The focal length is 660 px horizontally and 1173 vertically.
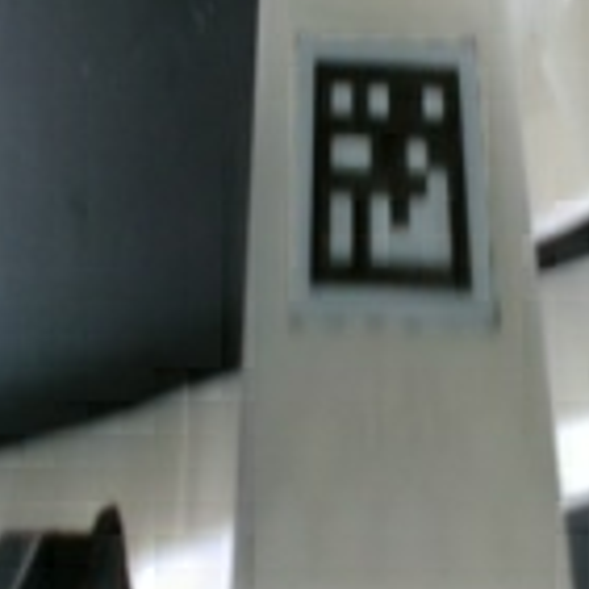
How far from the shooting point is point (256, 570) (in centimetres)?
7.4

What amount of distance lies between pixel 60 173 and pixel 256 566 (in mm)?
117

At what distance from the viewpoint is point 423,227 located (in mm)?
83

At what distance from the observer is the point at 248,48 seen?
0.158 m

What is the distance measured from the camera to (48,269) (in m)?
0.184

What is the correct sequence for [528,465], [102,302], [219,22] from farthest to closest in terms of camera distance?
[102,302], [219,22], [528,465]

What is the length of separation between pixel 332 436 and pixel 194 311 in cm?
11.9

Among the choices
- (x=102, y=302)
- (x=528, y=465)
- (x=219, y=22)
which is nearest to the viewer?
(x=528, y=465)

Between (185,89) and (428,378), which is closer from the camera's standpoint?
(428,378)

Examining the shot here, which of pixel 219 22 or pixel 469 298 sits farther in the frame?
pixel 219 22

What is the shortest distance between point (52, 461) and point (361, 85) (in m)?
0.145

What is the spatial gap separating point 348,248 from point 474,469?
0.071 ft

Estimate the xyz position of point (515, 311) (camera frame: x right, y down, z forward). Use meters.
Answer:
(0.027, 0.001, 0.080)

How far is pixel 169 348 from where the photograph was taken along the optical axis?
19.6 centimetres

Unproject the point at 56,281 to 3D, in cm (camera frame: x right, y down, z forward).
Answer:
(-6.3, -0.2, 18.5)

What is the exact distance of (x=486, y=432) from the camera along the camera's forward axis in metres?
0.076

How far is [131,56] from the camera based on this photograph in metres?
0.158

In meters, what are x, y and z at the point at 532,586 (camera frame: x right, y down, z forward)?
(0.026, 0.018, 0.071)

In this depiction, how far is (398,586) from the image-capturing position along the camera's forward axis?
2.83 inches

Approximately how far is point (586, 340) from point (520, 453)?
0.107 m

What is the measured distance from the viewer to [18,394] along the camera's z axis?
201 millimetres

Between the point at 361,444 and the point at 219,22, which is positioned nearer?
the point at 361,444
